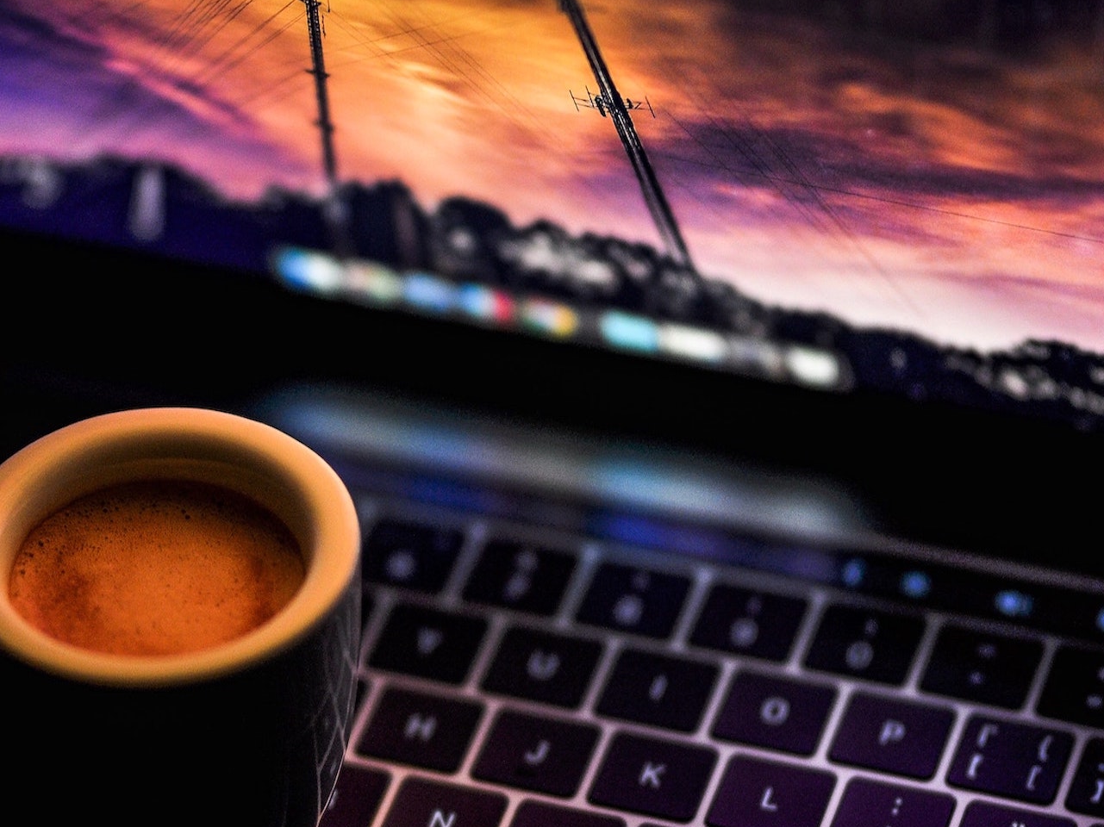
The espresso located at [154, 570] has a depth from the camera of 35.5cm.
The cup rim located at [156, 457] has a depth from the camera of 35.9cm.
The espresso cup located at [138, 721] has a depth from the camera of 33.0cm.
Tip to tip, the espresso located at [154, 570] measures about 4.3cm.
